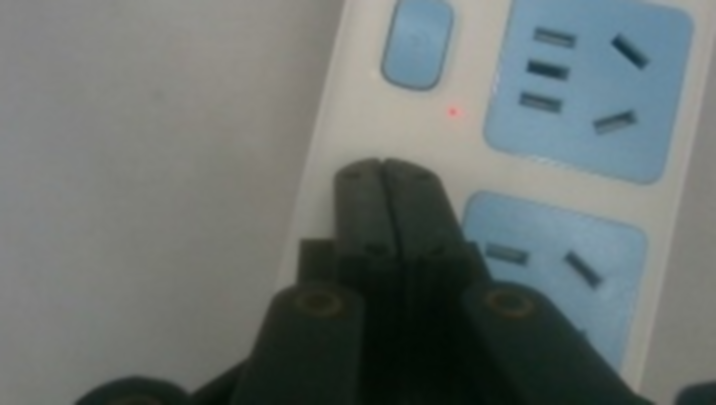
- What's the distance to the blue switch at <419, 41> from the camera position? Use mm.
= 110
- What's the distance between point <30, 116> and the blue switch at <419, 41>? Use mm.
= 97
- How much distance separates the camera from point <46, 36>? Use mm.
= 138
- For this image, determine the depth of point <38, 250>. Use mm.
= 138
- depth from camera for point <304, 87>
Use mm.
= 139
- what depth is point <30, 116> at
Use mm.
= 138
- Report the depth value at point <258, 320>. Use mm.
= 139
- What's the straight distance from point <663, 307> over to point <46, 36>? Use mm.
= 162
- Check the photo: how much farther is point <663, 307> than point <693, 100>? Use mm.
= 29
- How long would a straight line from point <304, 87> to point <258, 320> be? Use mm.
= 57
